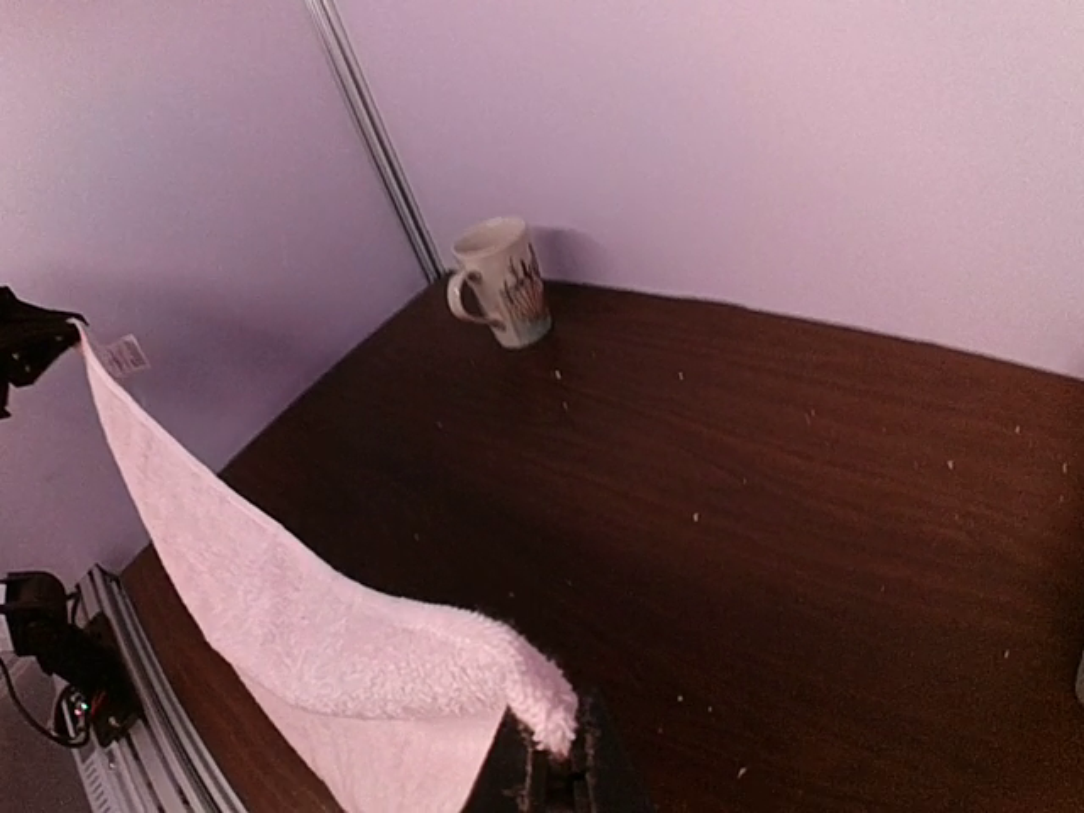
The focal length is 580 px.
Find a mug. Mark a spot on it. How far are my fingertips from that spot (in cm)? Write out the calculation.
Where the fingertips would meet: pixel (559, 710), depth ≈ 9.2 cm
Mug: pixel (495, 253), depth ≈ 60.8 cm
Ahead = object depth - fingertip depth = 60.8 - 9.2 = 51.6 cm
Right of the fingertips ≈ -6.1 cm
Down from the fingertips ≈ -21.6 cm
Straight-line distance = sqrt(ahead^2 + right^2 + down^2) = sqrt(51.6^2 + (-6.1)^2 + (-21.6)^2) = 56.3 cm
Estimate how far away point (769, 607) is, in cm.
36.7
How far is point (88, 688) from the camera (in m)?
0.42
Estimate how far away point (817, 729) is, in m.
0.29
